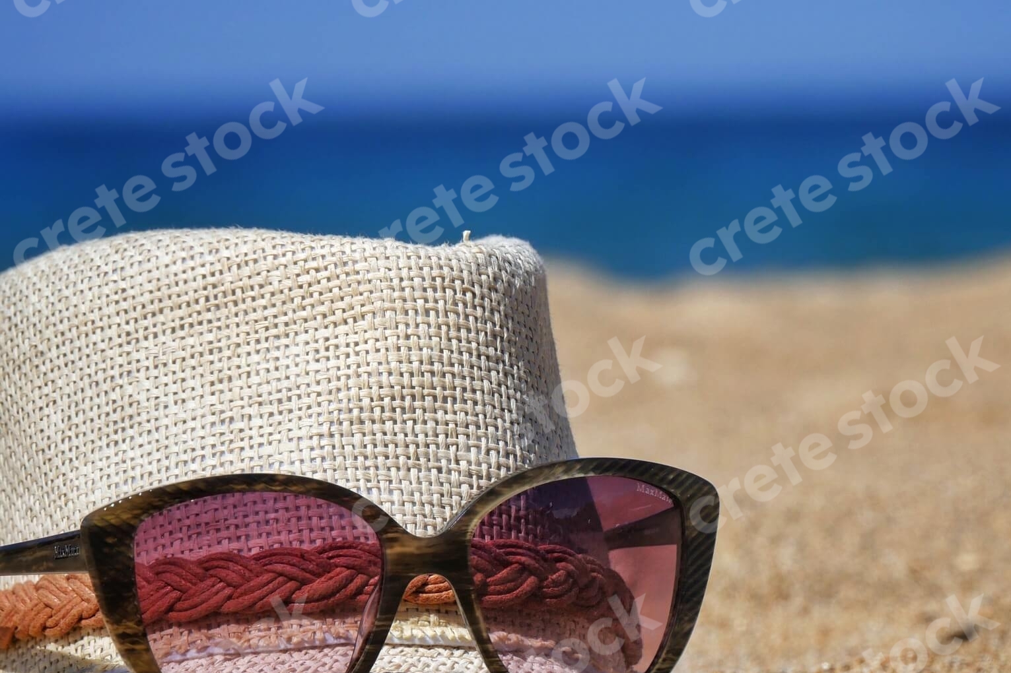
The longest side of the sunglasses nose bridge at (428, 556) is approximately 1.7 centimeters.
